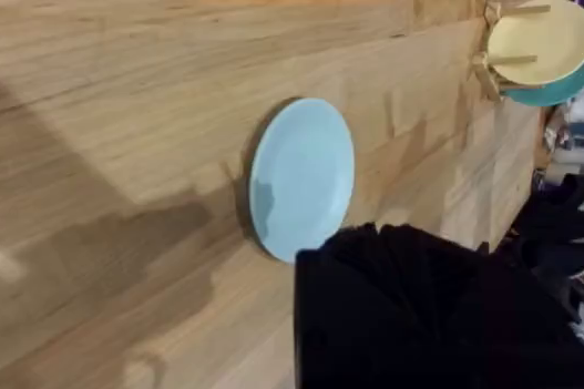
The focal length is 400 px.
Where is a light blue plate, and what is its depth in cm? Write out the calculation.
Position in the image: (303, 164)
Edges: (282, 259), (321, 100)
Size in the image = √((321 − 282)² + (259 − 100)²) = 164 px
Real size ≈ 11.4 cm
Distance from the camera = focal length × real size / size in the image = 400 × 11.4 / 164 = 27.8 cm
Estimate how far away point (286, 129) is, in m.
0.262
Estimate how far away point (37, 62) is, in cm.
15.3
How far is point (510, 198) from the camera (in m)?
0.856
